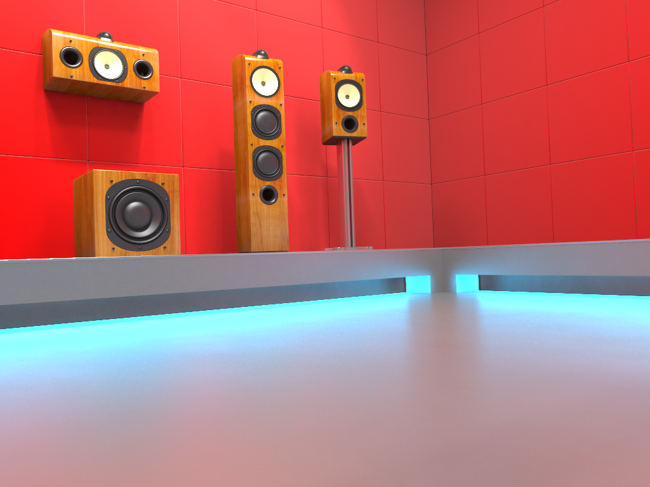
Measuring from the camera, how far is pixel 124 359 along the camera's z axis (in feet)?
4.37

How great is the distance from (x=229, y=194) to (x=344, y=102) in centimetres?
85

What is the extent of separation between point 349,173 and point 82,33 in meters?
1.56

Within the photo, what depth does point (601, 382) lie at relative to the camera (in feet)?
3.10

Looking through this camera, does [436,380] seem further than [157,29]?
No

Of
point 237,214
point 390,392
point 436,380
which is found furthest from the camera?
point 237,214

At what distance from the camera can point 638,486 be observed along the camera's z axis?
53 cm

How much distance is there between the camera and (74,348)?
5.02 ft

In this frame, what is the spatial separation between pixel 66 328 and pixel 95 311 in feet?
0.78

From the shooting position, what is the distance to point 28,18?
8.87ft

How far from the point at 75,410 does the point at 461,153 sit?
142 inches

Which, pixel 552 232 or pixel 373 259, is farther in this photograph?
pixel 552 232

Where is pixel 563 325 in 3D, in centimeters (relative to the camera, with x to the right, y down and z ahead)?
(70, 24, 165)

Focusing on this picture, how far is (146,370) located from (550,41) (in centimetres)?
330

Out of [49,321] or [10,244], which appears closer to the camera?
[49,321]

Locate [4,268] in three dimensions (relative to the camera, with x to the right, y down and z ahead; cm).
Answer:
(-109, 9, 191)

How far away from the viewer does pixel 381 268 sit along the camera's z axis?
2.93 m

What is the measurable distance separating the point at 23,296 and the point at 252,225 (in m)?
1.13

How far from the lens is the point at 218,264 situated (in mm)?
2380

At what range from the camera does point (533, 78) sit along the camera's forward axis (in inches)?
142

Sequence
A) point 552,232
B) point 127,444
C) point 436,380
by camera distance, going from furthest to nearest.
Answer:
point 552,232, point 436,380, point 127,444

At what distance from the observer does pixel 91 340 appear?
1.69m

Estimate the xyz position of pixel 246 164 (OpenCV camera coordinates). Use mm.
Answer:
(-394, -398, 2832)
